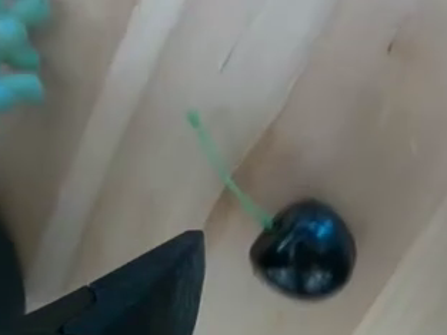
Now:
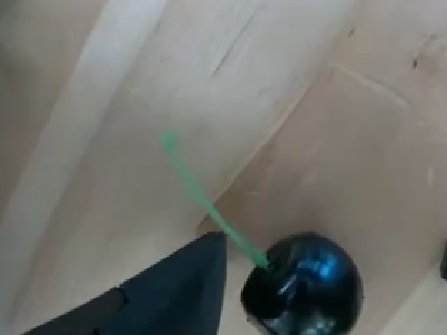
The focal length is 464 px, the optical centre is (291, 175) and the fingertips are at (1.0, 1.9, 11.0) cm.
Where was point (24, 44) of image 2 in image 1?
[68, 59]
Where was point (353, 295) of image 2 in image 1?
[345, 253]
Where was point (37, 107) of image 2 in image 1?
[80, 108]
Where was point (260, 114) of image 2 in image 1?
[264, 98]
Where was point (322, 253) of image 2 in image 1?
[318, 217]
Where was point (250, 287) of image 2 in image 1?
[257, 246]
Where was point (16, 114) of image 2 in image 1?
[64, 113]
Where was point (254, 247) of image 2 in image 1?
[265, 212]
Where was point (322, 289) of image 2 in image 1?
[318, 247]
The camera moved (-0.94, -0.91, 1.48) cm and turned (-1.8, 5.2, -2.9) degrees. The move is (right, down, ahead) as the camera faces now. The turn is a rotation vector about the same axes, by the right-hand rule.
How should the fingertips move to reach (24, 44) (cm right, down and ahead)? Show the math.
In image 1: (68, 59)
Lens distortion: small
Without the rotation = (68, 59) rotated by (1.8, -5.2, 2.9) degrees = (18, 24)
Parallax in y = 24 - 44 = -20 px
Pixels from centre = 24 - 175 = -151 px
Depth = (focal length * move down - pixels from centre * move ahead) / parallax = (464 * (-0.91) - (-151) * 1.48) / (-20) = (-422.24 - (-223.48)) / (-20) = -198.76 / (-20) = 9.9 cm
Right of the camera = (x - centre x) * depth / focal length = (24 - 291) * 9.9 / 464 = -5.7 cm
Down from the camera = (y - centre y) * depth / focal length = (44 - 175) * 9.9 / 464 = -2.8 cm
From the fingertips = (right, down, depth) - fingertips = (-5.7, -2.8, 9.9) - (1.0, 1.9, 11.0) = (-6.7, -4.7, -1.1) cm
Between the fingers? no
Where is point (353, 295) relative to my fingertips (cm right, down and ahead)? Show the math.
In image 1: (345, 253)
Lens distortion: small
Without the rotation = (345, 253) rotated by (1.8, -5.2, 2.9) degrees = (299, 239)
Parallax in y = 239 - 295 = -56 px
Pixels from centre = 239 - 175 = 64 px
Depth = (focal length * move down - pixels from centre * move ahead) / parallax = (464 * (-0.91) - 64 * 1.48) / (-56) = (-422.24 - 94.72) / (-56) = -516.96 / (-56) = 9.2 cm
Right of the camera = (x - centre x) * depth / focal length = (353 - 291) * 9.2 / 464 = 1.2 cm
Down from the camera = (y - centre y) * depth / focal length = (295 - 175) * 9.2 / 464 = 2.4 cm
From the fingertips = (right, down, depth) - fingertips = (1.2, 2.4, 9.2) - (1.0, 1.9, 11.0) = (0.2, 0.5, -1.8) cm
Between the fingers? yes
